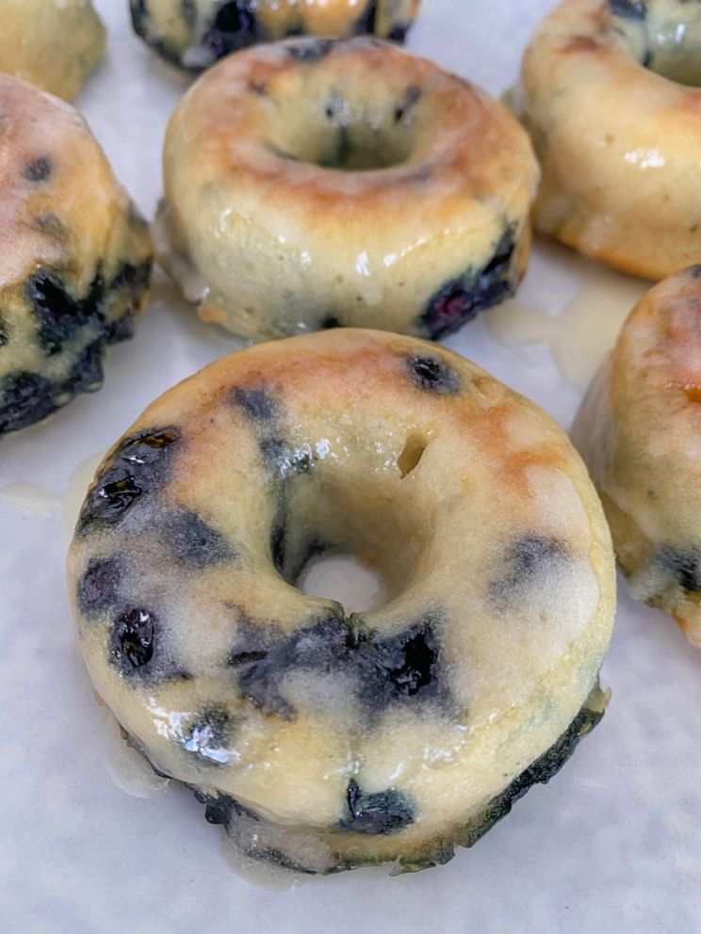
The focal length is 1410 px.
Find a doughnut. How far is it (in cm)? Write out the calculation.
Location: (314, 668)
Endpoints: (140, 419), (551, 773)
Apparent size = √((551 − 140)² + (773 − 419)²) = 542 px
True size ≈ 7.3 cm
Distance = focal length × true size / apparent size = 1410 × 7.3 / 542 = 19.0 cm
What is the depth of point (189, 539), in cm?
19.2
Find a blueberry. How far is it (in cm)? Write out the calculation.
Location: (471, 293)
Endpoints: (427, 331), (514, 249)
Apparent size = √((514 − 427)² + (331 − 249)²) = 120 px
True size ≈ 2.1 cm
Distance = focal length × true size / apparent size = 1410 × 2.1 / 120 = 24.7 cm
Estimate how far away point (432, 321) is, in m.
0.242
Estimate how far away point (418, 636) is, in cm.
18.5
